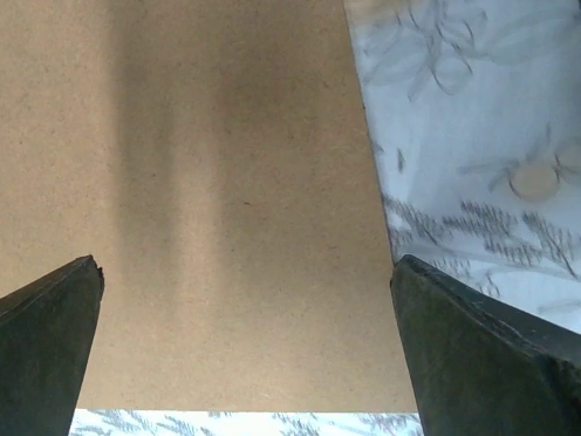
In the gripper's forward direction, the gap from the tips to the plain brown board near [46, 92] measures 5 centimetres.
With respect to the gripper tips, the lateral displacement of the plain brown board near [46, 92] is 7 centimetres left.
